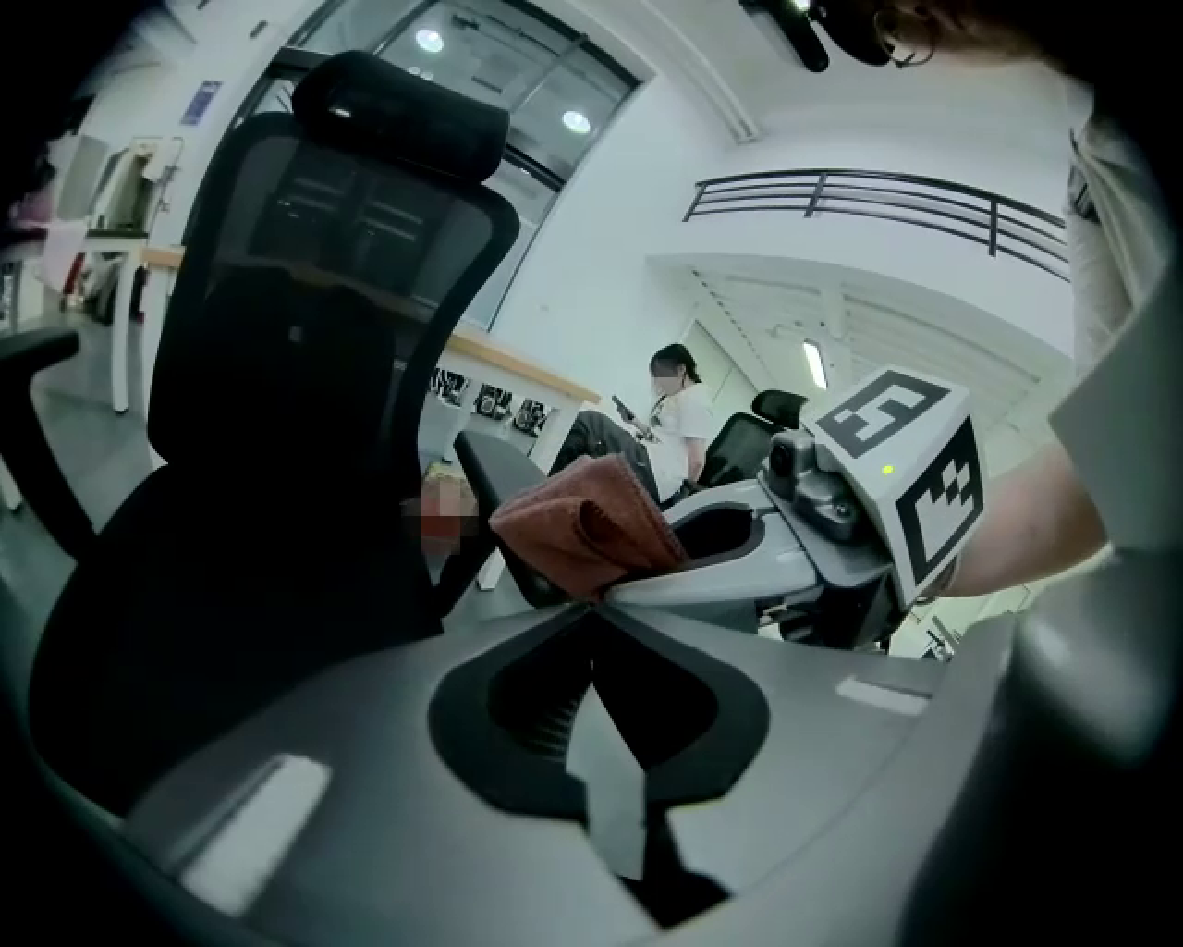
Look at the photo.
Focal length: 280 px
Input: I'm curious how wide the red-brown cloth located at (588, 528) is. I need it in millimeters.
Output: 72 millimeters.
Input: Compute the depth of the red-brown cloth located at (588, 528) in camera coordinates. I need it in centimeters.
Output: 13.6 centimeters.
